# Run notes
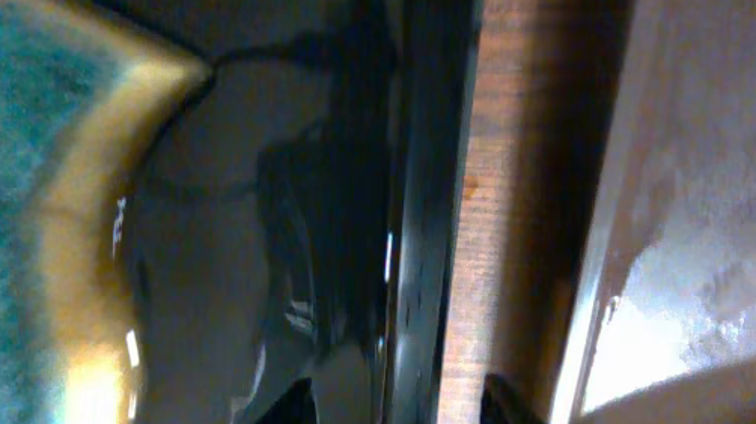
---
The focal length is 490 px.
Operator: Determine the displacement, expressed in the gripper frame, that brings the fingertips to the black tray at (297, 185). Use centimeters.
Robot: 2.1 centimeters to the left; 3.6 centimeters up; 2.5 centimeters forward
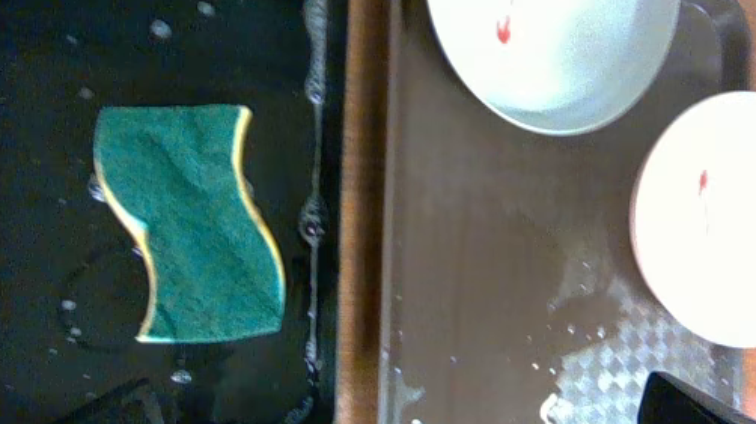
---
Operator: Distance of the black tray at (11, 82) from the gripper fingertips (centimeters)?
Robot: 25.5 centimeters
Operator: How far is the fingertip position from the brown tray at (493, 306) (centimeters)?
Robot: 23.1 centimeters
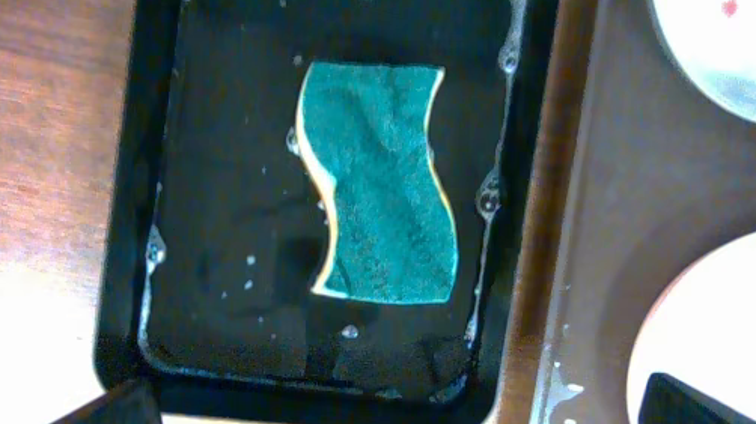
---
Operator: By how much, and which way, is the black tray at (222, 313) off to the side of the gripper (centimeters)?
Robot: 9.6 centimeters to the left
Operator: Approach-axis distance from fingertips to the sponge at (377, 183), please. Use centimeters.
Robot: 17.1 centimeters
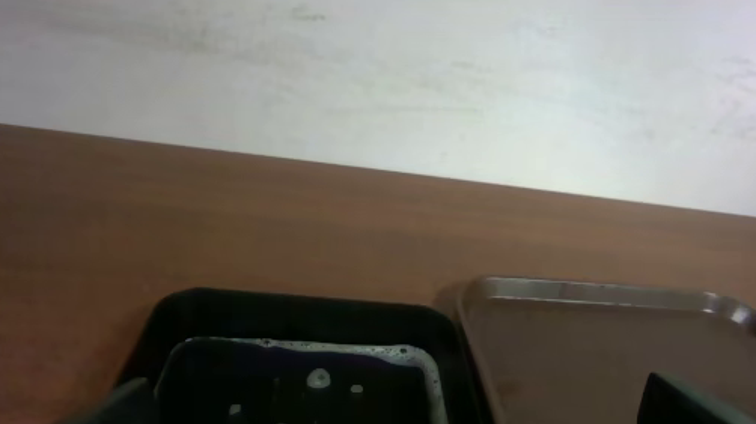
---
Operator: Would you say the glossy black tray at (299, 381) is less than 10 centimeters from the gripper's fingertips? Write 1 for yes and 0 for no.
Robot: 0
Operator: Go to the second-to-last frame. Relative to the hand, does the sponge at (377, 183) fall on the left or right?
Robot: left
